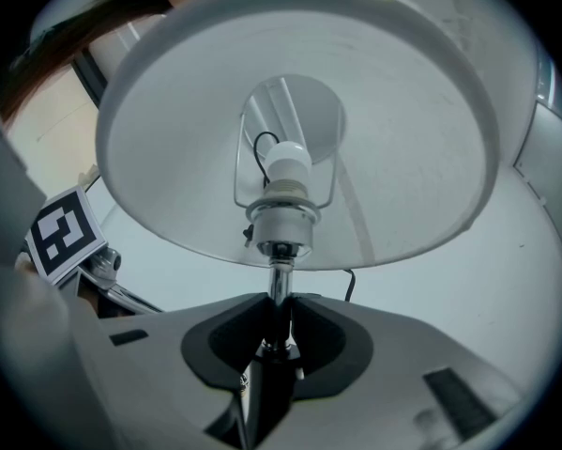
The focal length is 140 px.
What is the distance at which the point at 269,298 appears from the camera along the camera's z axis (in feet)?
0.33

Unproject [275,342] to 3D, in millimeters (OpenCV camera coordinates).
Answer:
(-4, 90, 90)

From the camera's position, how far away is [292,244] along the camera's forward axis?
3.98 inches

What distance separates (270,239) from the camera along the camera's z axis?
0.327ft

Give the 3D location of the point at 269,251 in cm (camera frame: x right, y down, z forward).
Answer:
(-0.8, 2.0, 10.4)

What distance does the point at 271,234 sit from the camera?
10.0 centimetres

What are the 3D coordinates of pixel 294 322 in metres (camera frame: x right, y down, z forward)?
(0.010, 0.076, 0.097)

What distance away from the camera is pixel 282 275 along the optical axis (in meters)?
0.10

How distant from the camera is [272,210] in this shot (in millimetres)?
103

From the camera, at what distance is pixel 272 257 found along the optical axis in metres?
0.10

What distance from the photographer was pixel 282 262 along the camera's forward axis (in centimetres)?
10.4

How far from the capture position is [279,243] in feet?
0.33
